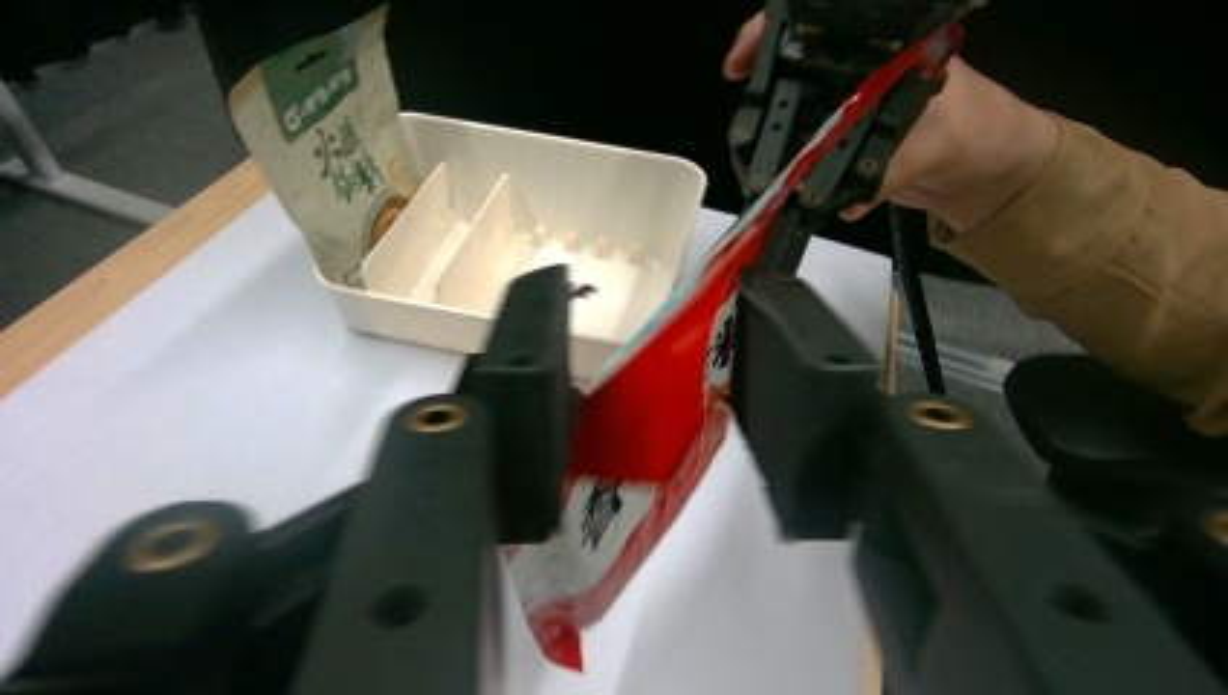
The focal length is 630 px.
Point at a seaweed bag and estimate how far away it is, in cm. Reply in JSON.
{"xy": [314, 99], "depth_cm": 36.1}
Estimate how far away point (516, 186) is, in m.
0.465
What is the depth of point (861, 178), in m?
0.222
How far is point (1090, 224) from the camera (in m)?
0.307
